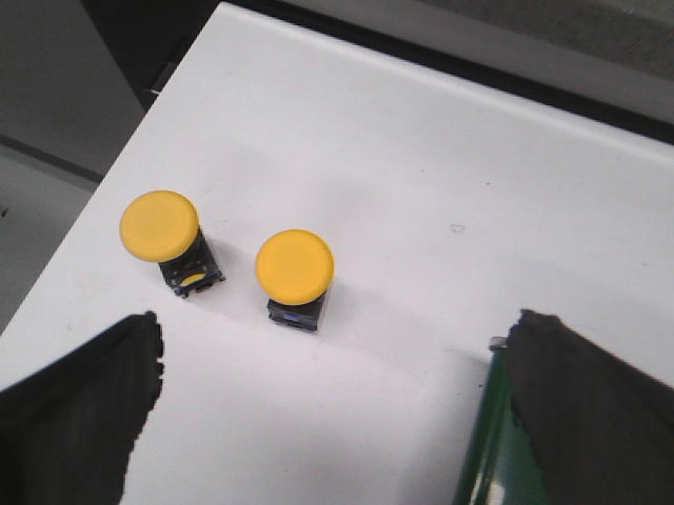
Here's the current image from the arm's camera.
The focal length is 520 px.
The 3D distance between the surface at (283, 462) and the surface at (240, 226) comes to 14.2 cm.
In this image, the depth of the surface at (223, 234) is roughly 33.1 cm.
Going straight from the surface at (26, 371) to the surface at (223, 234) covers 13.4 cm.
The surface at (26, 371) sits 29.7 cm from the camera.
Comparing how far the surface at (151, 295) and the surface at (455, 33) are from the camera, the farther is the surface at (455, 33).
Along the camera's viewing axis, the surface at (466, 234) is 33.7 cm out.
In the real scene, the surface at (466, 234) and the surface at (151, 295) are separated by 20.1 cm, point to point.
